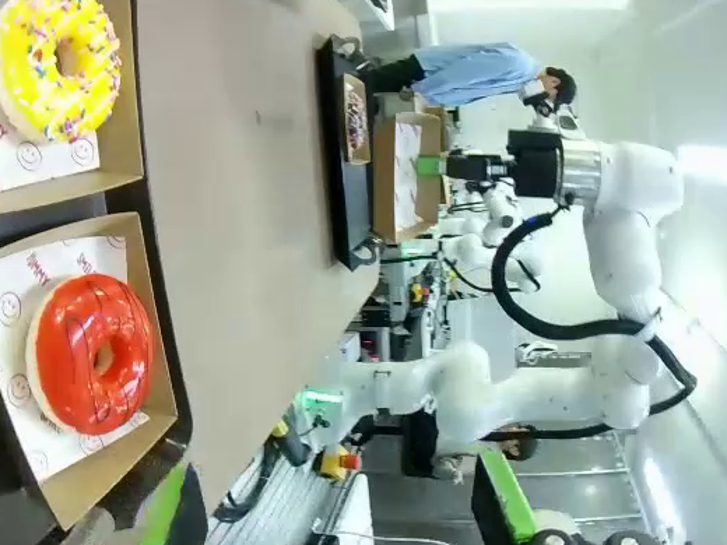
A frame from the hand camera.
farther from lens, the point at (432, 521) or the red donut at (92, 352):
The point at (432, 521)
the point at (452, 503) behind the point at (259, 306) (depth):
3.6 meters
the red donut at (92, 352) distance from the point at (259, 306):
0.3 meters
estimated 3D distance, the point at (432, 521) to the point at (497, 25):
4.5 meters
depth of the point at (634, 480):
3.8 meters
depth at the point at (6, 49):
0.2 meters
